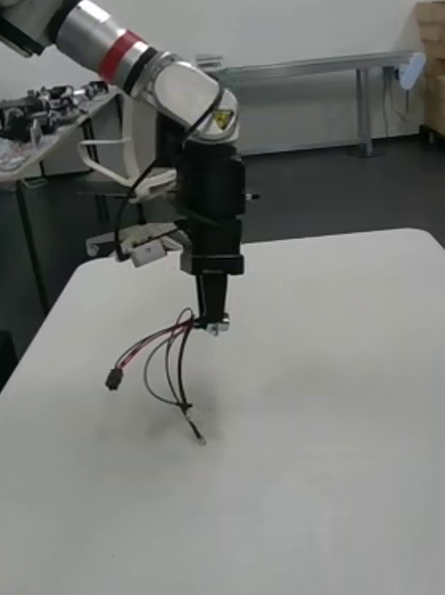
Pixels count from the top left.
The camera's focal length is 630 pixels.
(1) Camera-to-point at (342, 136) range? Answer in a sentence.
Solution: The camera is 505.4 cm from the point at (342, 136).
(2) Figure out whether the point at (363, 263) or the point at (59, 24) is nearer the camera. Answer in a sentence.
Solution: The point at (59, 24) is the nearer one.
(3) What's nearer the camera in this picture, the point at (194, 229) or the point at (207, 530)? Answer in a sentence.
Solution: The point at (207, 530) is closer to the camera.
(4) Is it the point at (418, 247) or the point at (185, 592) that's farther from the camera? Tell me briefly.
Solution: Looks like the point at (418, 247).
